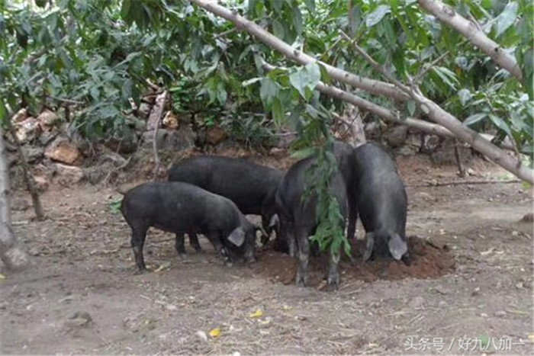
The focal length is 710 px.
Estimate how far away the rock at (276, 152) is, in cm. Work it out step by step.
Endpoints: (269, 150), (284, 152)
Actual span: about 20.7 cm
Span in pixels = sqrt((284 - 269)^2 + (152 - 150)^2) = 15 px
Distance from the camera = focal length * actual span / span in pixels = 710 * 20.7 / 15 = 979.8 cm
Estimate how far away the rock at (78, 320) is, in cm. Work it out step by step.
Endpoints: (64, 323), (92, 320)
Actual span: about 16.8 cm
Span in pixels = sqrt((92 - 64)^2 + (323 - 320)^2) = 28 px
Distance from the camera = focal length * actual span / span in pixels = 710 * 16.8 / 28 = 426.0 cm
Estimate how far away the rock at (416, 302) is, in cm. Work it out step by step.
Endpoints: (409, 302), (424, 302)
Actual span: about 9.5 cm
Span in pixels = 424 - 409 = 15 px
Distance from the camera = focal length * actual span / span in pixels = 710 * 9.5 / 15 = 449.7 cm
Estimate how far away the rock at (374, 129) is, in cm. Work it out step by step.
Endpoints: (373, 121), (373, 140)
Actual span: about 26.7 cm
Span in pixels = 140 - 121 = 19 px
Distance from the camera = focal length * actual span / span in pixels = 710 * 26.7 / 19 = 997.7 cm
